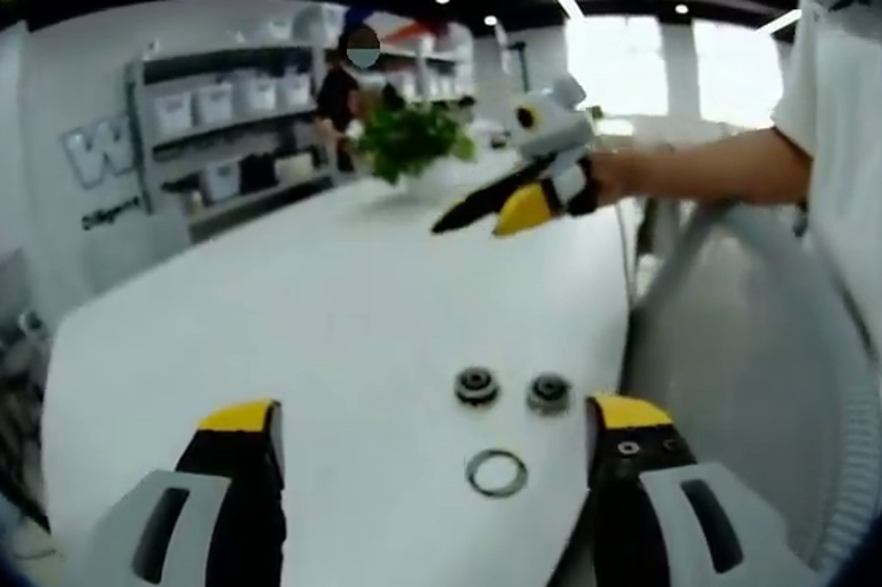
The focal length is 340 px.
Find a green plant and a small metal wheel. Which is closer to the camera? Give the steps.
Green plant: at (402, 141), depth ≈ 90.2 cm
Small metal wheel: at (475, 386), depth ≈ 29.2 cm
Comparison: 29.2 < 90.2
Closer: small metal wheel
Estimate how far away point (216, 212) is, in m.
1.909
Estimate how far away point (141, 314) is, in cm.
53.0
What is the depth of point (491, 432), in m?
0.260
